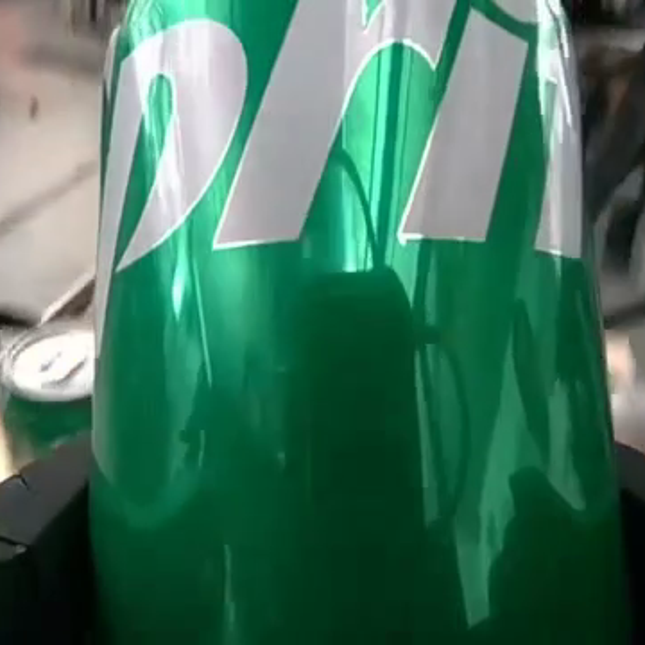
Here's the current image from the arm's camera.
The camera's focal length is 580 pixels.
**Question:** Is the fingertip distance to the green Sprite can seen at x=355, y=482 shorter than 100 mm?
**Answer:** yes

